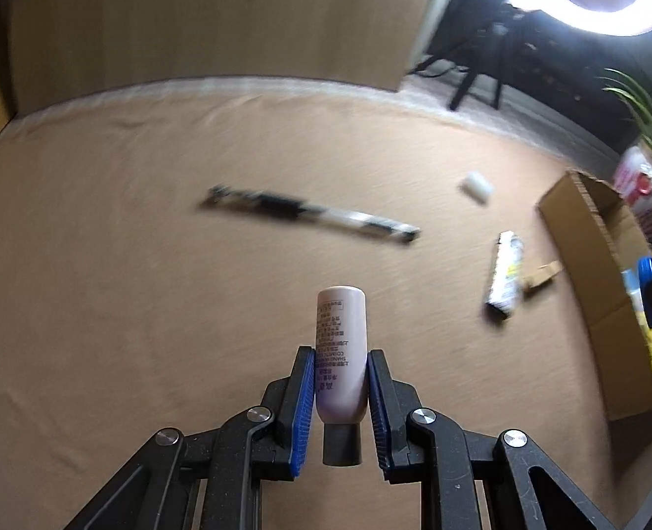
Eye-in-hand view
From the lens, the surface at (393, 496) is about 13cm away.
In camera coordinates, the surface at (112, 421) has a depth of 12cm.
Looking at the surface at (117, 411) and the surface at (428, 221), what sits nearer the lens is the surface at (117, 411).
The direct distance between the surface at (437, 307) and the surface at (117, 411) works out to 20cm.
